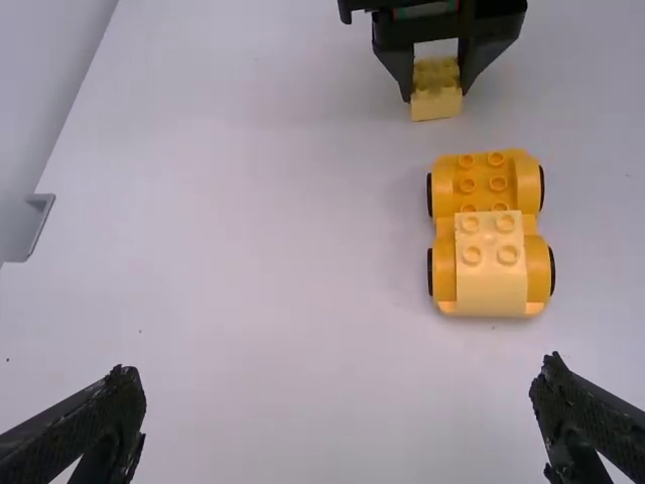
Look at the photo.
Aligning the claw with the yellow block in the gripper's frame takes 3 inches to the right and 2 inches up.
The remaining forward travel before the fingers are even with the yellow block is 8 inches.
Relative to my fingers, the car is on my right.
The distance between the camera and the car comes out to 7 inches.
